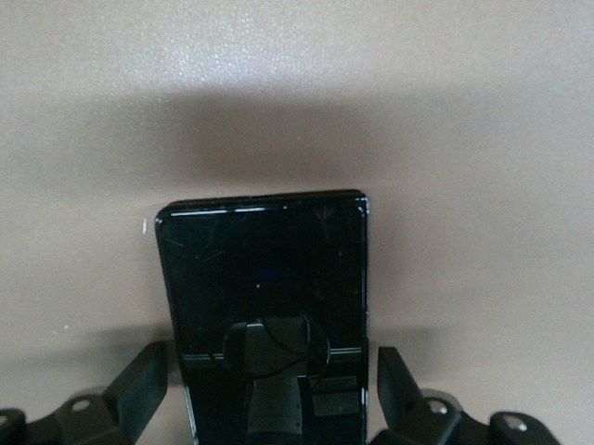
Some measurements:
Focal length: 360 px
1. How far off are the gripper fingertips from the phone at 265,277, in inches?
My estimate: 2.3 inches.
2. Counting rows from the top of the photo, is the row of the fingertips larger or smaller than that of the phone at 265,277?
The row number is larger for the fingertips.
